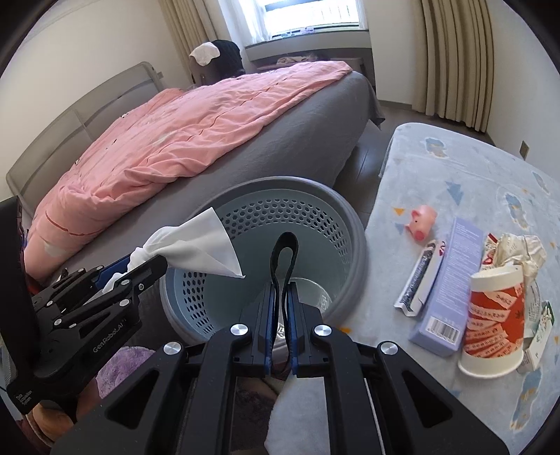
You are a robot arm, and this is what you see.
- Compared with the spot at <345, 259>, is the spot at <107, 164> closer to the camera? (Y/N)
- N
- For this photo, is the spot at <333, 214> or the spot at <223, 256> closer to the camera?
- The spot at <223, 256>, by the look of it.
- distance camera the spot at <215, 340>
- 6.9 centimetres from the camera.
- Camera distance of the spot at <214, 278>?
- About 35.7 centimetres.
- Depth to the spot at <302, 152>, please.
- 49.0 centimetres, roughly.
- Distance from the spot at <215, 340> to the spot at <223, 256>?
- About 10.8 centimetres.
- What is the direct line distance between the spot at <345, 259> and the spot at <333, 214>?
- My estimate is 6.3 centimetres.
